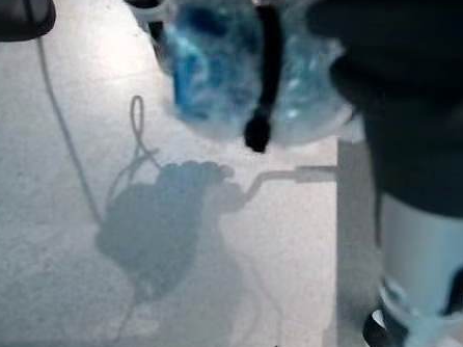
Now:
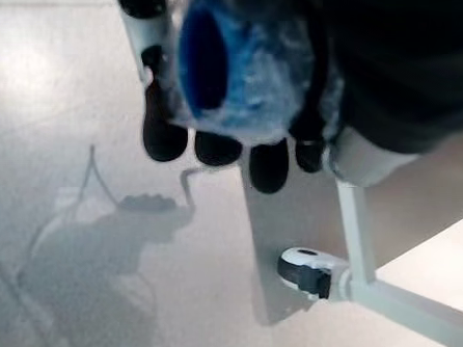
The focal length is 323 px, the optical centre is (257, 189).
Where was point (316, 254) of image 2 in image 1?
hidden
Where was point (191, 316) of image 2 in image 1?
out of view
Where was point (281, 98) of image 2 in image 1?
moved
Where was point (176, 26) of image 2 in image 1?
moved
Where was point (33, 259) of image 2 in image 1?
[66, 248]
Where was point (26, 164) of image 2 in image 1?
[83, 127]
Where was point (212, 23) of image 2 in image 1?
moved
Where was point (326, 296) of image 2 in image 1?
out of view
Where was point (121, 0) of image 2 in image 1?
on the gripper
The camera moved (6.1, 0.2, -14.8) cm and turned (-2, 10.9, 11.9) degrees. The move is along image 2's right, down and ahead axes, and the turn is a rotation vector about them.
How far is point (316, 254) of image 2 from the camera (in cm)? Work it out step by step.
Same point in image 1: hidden, so can't triangulate
Depth by eye: about 64.4 cm
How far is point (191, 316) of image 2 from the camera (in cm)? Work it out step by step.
Same point in image 1: out of view, so can't triangulate
Depth by eye: about 59.2 cm
